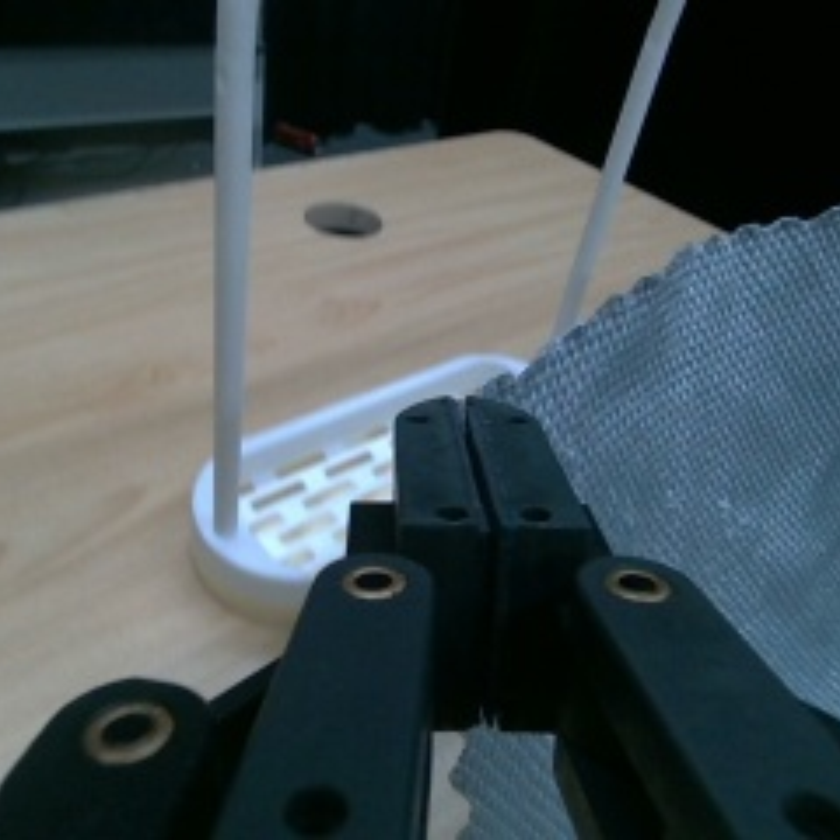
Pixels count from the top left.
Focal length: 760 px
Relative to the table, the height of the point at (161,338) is 0.0 inches.
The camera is 8.3 inches above the table.
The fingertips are 5.3 inches off the table.
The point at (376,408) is 0.9 inches above the table.
